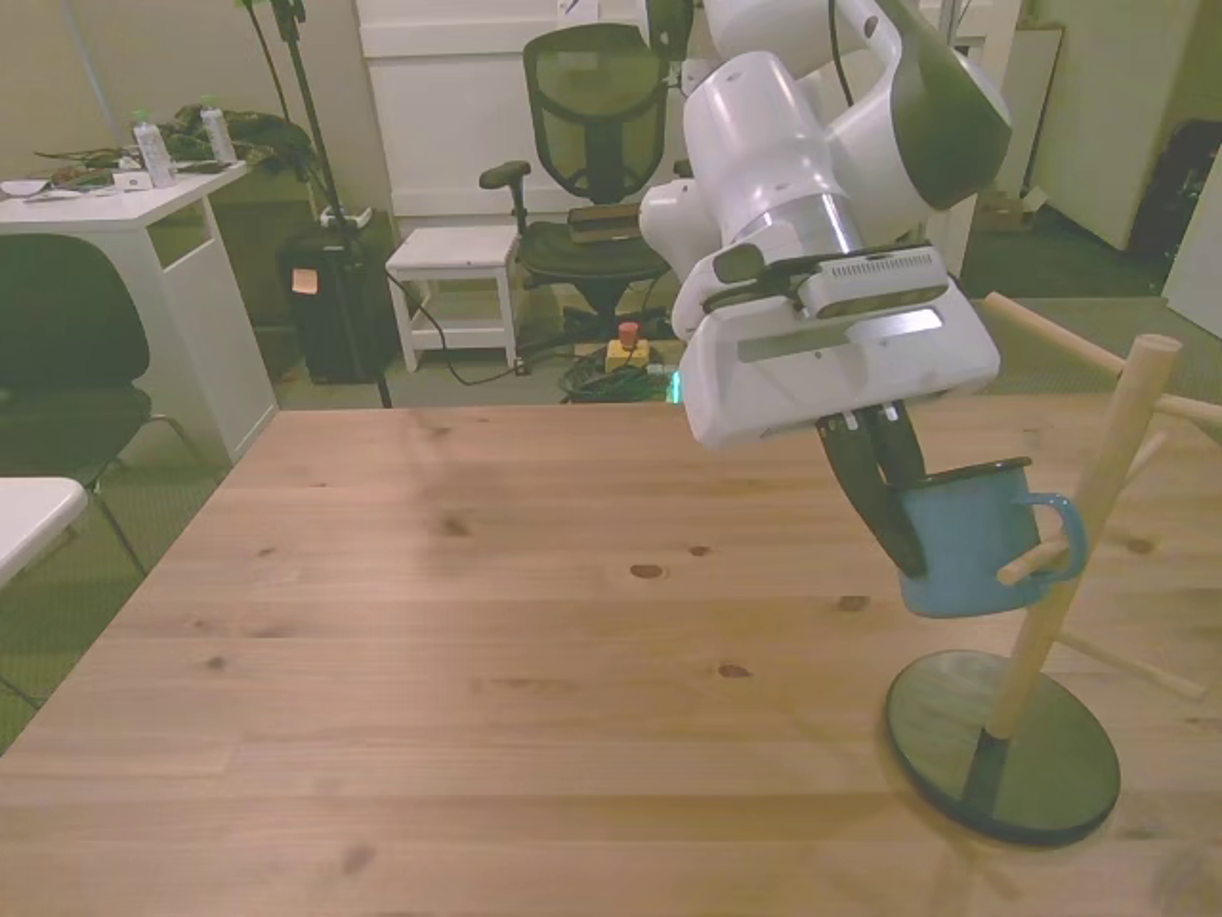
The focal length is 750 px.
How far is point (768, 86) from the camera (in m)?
0.477
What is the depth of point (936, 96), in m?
0.462
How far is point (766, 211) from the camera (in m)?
0.461
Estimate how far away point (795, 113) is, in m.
0.473
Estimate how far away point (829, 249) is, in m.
0.440
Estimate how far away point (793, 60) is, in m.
0.645
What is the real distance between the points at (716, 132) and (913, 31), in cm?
15.7
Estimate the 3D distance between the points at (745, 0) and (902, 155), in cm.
25.2
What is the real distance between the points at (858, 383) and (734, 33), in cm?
38.8
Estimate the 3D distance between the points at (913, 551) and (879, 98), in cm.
29.6
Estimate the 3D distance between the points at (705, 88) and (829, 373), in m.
0.211
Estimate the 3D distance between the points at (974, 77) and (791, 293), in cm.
17.5
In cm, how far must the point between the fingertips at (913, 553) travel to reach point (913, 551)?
1.3
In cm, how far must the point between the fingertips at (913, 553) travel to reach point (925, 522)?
1.9
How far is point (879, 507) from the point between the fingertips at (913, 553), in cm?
3.3
